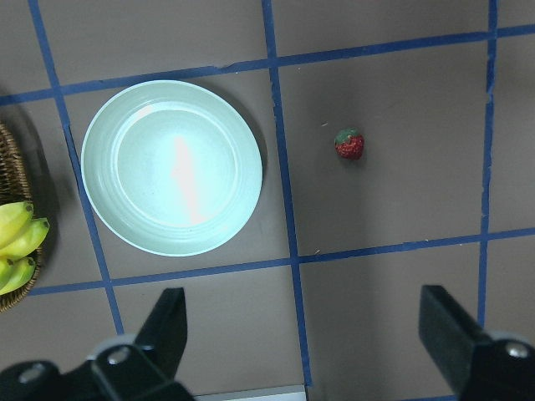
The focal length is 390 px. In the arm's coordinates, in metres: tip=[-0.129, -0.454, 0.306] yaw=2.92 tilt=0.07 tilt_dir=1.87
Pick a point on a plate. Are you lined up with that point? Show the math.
Plate: pixel (171, 163)
Spot straight below the gripper: (280, 163)
Offset right in the picture ≈ -0.124 m
Offset up in the picture ≈ 0.004 m
Picture right, in the arm's axes = (cos(yaw), sin(yaw)) = (cos(2.92), sin(2.92)) = (-0.976, 0.220)
Picture up, in the arm's axes = (-sin(yaw), cos(yaw)) = (-0.220, -0.976)
Move = offset right · picture right + offset up · picture up = -0.124 · (-0.976, 0.220) + 0.004 · (-0.220, -0.976) = (0.120, -0.031) m
Target = tip + move = (-0.129, -0.454) + (0.120, -0.031) = (-0.009, -0.485) m
Length of the move = √(0.120² + (-0.031)²) = 0.124 m
Lined up (within 0.02 m)? 0.124 ≥ 0.02, so no
